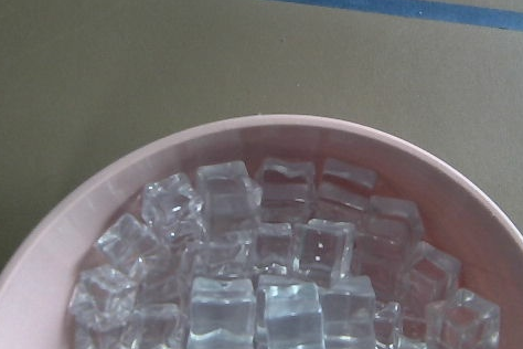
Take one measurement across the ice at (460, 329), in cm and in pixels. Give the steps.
Real span ~ 3.3 cm
Endpoints: (429, 346), (499, 310)
Apparent span = sqrt((499 - 429)**2 + (346 - 310)**2) = 79 px
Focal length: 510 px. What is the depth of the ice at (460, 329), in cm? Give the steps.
Depth = focal length * real span / apparent span = 510 * 3.3 / 79 = 21.3 cm
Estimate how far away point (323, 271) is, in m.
0.211
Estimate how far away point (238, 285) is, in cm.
20.6
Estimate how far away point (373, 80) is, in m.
0.272
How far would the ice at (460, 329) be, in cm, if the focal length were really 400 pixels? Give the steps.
Depth = focal length * real span / apparent span = 400 * 3.3 / 79 = 16.7 cm
